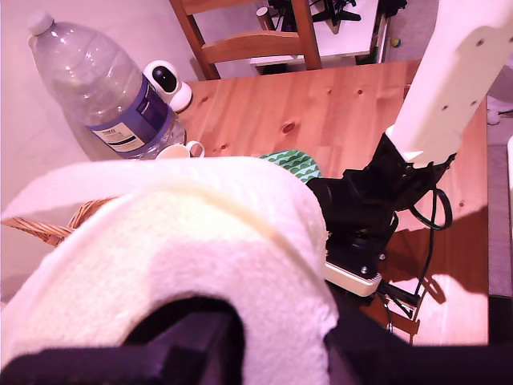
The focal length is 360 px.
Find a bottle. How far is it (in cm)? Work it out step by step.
Position in the image: (88, 72)
Endpoints: (67, 112), (132, 60)
Size in the image = sqrt((132 - 67)^2 + (112 - 60)^2) = 83 px
Physical size: about 15.3 cm
Depth = focal length * physical size / size in the image = 360 * 15.3 / 83 = 66.4 cm
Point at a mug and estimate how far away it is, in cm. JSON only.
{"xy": [177, 150], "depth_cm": 71.2}
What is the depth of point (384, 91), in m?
0.699
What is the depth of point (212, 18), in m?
1.016
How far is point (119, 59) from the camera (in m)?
0.669
